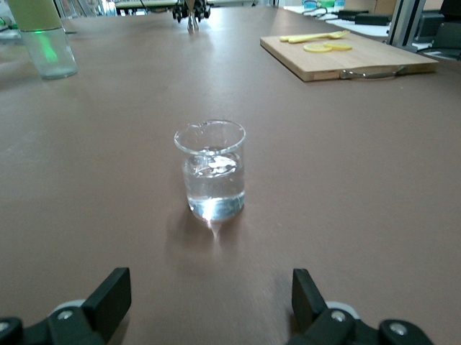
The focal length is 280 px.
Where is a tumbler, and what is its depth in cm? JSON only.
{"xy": [211, 169], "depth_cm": 18.3}
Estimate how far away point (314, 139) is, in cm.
29.9
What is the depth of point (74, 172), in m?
0.263
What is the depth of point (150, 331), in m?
0.141
